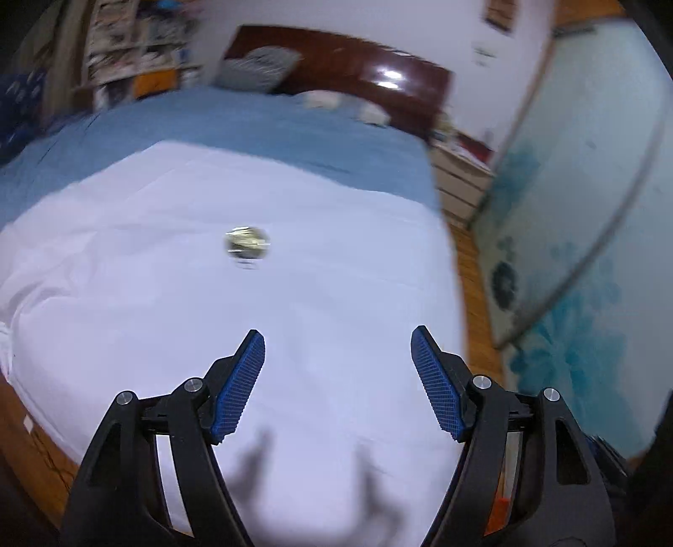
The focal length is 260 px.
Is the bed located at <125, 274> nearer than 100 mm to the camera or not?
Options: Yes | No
No
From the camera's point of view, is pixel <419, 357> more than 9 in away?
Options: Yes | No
No
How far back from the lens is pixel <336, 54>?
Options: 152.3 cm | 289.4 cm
152.3 cm
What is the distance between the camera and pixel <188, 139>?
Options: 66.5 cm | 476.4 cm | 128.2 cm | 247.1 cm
66.5 cm
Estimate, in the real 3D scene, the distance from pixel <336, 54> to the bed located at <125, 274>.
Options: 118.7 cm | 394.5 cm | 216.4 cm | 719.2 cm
216.4 cm
